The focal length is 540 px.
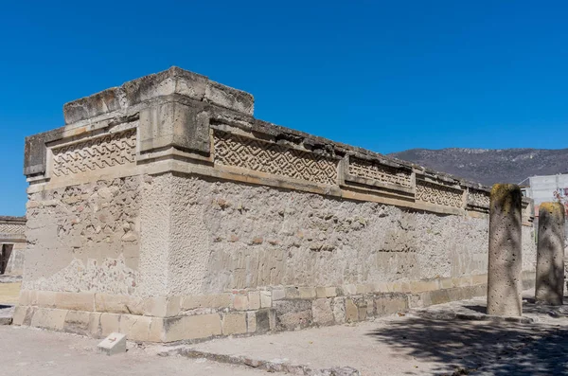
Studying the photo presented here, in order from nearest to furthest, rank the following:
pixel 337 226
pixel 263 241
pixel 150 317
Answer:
pixel 150 317
pixel 263 241
pixel 337 226

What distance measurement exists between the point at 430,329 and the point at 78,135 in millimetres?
4810

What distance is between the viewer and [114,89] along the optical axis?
5.95 metres

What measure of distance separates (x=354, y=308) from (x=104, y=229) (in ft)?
11.2

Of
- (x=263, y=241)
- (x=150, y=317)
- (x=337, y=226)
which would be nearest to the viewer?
(x=150, y=317)

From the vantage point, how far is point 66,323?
592cm

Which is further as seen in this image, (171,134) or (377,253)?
(377,253)

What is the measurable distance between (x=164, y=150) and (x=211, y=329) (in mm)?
1820

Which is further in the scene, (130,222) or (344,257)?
(344,257)

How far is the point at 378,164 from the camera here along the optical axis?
8.40 metres

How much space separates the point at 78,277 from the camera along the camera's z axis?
6.06 meters

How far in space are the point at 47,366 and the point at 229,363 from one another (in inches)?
57.4

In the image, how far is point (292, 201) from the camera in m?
6.70

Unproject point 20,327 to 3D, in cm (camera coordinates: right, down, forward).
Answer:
(-313, 165, 645)

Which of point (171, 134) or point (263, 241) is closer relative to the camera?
point (171, 134)

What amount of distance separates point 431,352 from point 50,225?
457cm

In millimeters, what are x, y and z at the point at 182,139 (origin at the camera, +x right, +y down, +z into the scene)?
(-996, -473, 5320)

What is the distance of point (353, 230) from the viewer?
770cm

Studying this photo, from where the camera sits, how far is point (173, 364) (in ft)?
14.5

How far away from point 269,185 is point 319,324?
6.02 feet

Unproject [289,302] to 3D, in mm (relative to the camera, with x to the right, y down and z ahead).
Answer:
(61, 1338, 6352)

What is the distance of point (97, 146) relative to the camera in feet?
20.1

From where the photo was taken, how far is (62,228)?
639 centimetres
